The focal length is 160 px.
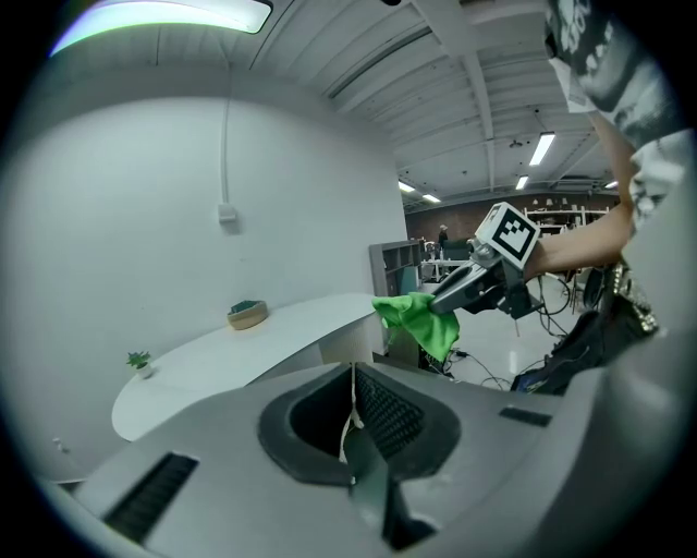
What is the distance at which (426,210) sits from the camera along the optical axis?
5463 millimetres

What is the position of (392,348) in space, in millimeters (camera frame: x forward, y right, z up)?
(1712, 466, -765)

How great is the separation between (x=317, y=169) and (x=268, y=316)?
1.101 metres

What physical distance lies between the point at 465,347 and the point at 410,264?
1.239 meters

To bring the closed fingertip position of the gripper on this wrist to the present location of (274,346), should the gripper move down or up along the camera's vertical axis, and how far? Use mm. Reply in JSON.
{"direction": "down", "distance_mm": 179}

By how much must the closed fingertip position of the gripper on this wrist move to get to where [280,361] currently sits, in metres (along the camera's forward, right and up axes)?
(0.320, -0.214, -0.187)

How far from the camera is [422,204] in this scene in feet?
17.581

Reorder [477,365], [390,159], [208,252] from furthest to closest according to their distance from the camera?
[390,159] > [477,365] > [208,252]

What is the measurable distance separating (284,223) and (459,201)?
5.945m

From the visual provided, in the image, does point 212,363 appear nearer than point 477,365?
Yes

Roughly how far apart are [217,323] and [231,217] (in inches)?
22.08

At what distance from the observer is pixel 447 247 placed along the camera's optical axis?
333.1 centimetres

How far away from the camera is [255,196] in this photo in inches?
32.42

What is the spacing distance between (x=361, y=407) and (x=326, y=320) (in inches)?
23.43

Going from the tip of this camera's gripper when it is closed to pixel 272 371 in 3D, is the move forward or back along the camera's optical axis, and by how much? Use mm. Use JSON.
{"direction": "forward", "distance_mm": 292}

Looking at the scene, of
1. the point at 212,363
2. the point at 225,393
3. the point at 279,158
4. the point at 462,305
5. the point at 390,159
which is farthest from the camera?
the point at 390,159

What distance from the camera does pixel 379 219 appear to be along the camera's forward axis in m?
1.654

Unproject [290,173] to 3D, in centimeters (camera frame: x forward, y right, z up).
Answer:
(96.1, -40.9, 71.7)

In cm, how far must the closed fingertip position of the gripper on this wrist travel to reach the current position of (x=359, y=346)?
75.5

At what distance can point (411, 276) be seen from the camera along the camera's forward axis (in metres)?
1.704

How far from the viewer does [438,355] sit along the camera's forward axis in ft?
0.734

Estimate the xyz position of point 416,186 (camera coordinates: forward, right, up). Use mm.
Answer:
(3942, 1793, 2526)

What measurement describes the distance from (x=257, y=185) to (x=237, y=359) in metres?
0.924

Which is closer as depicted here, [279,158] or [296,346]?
[296,346]

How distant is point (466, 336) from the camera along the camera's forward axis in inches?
73.98

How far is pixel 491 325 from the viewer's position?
1935 mm

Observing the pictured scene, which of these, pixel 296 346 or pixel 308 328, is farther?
pixel 308 328
